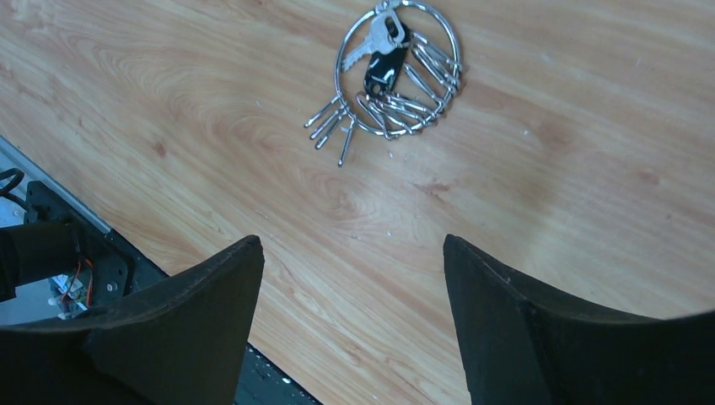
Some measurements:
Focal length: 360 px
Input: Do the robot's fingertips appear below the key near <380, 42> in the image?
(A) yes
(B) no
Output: A
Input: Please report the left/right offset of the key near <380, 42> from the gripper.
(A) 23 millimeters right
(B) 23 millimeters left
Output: A
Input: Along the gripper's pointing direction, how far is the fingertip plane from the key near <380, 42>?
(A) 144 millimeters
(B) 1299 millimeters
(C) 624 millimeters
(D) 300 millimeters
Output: A
